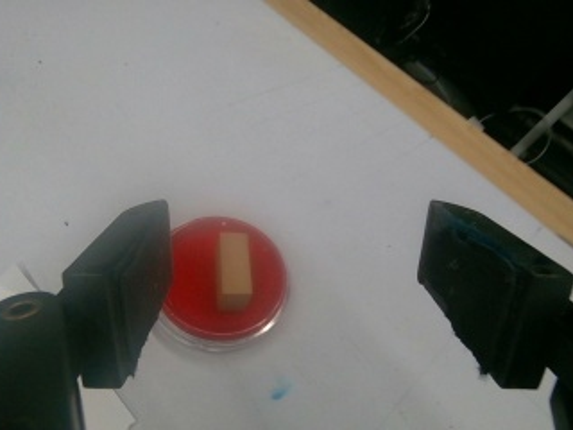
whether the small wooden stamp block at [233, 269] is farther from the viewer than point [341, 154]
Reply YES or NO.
NO
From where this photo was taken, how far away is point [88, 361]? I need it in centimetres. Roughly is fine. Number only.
7
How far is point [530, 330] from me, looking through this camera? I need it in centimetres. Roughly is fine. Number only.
7
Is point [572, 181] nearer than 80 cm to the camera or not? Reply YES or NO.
NO
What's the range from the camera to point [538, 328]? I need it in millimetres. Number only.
70
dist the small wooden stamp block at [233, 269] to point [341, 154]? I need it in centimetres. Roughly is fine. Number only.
17
